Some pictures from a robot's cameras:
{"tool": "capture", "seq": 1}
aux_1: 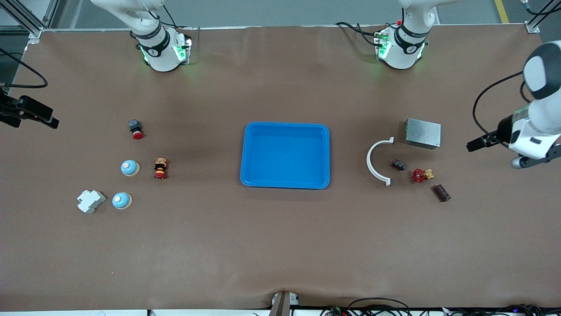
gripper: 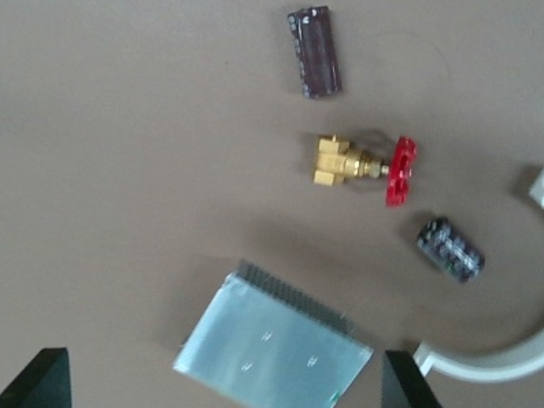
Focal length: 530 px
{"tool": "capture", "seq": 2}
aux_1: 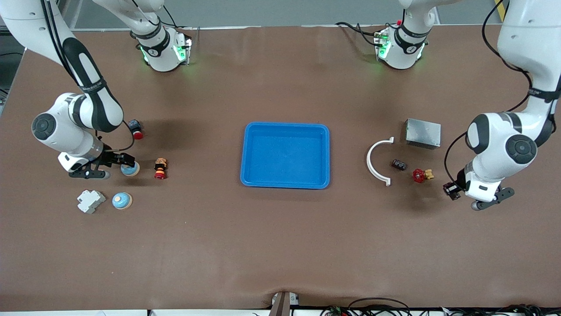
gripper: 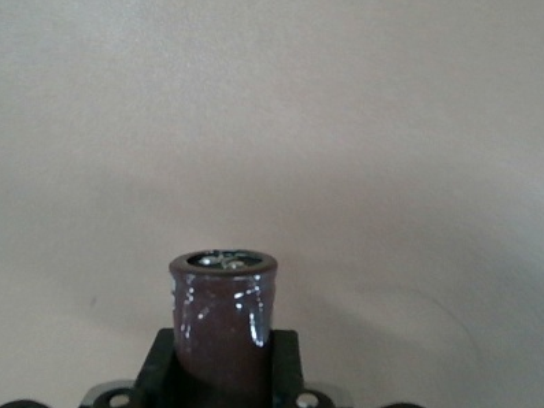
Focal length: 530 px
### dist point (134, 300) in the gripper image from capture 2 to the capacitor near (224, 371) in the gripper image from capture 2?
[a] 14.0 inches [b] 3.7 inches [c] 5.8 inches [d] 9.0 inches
b

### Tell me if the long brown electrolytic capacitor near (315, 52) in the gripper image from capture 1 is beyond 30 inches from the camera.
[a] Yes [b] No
b

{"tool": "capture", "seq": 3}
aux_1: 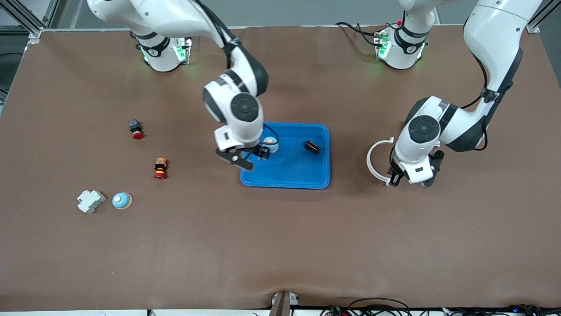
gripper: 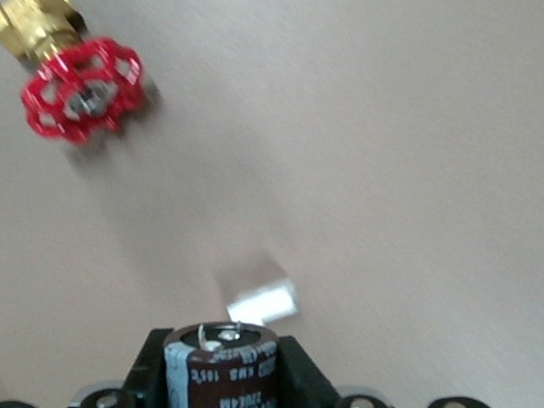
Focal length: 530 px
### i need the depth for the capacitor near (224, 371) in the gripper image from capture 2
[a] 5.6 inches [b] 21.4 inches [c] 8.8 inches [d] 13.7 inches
a

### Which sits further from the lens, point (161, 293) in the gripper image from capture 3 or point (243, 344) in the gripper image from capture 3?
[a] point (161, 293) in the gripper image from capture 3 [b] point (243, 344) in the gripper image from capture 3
a

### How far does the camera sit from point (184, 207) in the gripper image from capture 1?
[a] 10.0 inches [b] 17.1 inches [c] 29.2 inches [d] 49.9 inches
b

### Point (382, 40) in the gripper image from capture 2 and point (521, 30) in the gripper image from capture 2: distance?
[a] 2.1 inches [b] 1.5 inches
a

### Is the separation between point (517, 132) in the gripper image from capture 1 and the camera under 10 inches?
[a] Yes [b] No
b

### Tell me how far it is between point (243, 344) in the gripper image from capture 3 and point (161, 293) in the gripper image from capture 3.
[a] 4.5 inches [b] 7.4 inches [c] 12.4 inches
a

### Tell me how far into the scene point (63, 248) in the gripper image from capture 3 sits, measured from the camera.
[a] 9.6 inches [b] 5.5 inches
a

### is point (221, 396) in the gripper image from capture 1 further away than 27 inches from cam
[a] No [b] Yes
a

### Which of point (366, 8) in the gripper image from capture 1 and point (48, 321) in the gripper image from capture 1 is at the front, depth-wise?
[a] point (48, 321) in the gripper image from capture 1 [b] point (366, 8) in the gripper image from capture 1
b

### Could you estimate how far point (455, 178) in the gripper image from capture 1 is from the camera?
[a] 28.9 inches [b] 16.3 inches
b

